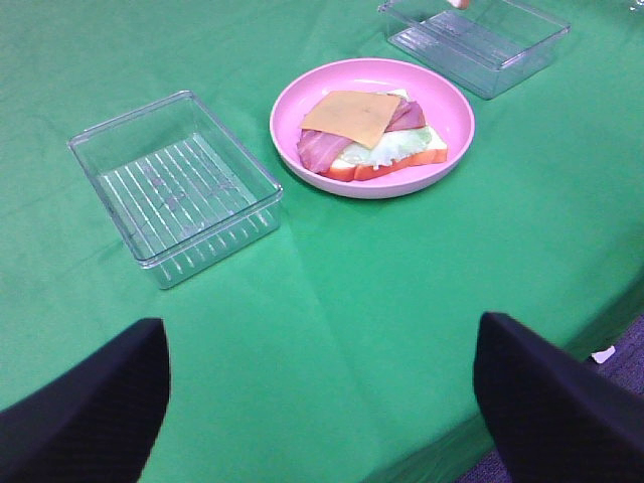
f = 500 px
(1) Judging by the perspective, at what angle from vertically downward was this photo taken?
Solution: 38°
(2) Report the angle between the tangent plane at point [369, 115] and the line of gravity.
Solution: 87°
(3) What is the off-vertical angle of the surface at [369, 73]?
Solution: 39°
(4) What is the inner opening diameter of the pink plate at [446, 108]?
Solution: 0.191m
